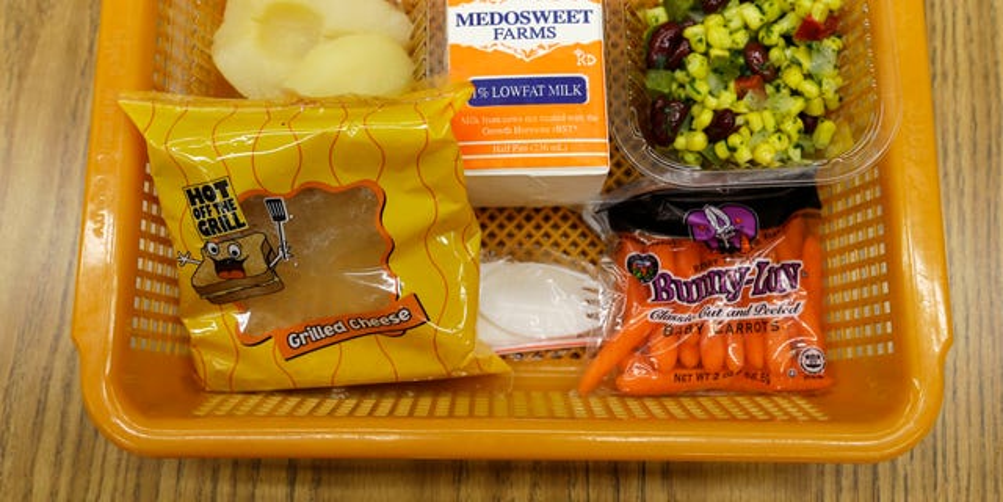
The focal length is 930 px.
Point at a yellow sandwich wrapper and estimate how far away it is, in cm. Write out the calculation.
Location: (318, 239)
Endpoints: (121, 104), (506, 367)
Size in pixels = sqrt((506 - 121)**2 + (367 - 104)**2) = 466 px
Physical size ~ 20.6 cm
Depth = focal length * physical size / size in pixels = 930 * 20.6 / 466 = 41.1 cm
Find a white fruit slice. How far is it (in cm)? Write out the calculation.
Location: (353, 68)
Endpoints: (289, 74), (411, 61)
Size in pixels = sqrt((411 - 289)**2 + (74 - 61)**2) = 123 px
Physical size ~ 5.6 cm
Depth = focal length * physical size / size in pixels = 930 * 5.6 / 123 = 42.3 cm
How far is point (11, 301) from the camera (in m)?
0.47
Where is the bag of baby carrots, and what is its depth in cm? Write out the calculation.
Location: (713, 291)
Endpoints: (610, 316), (820, 272)
Size in pixels = sqrt((820 - 610)**2 + (316 - 272)**2) = 215 px
Physical size ~ 10.6 cm
Depth = focal length * physical size / size in pixels = 930 * 10.6 / 215 = 45.9 cm
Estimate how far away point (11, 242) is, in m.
0.48
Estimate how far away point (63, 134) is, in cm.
48.9
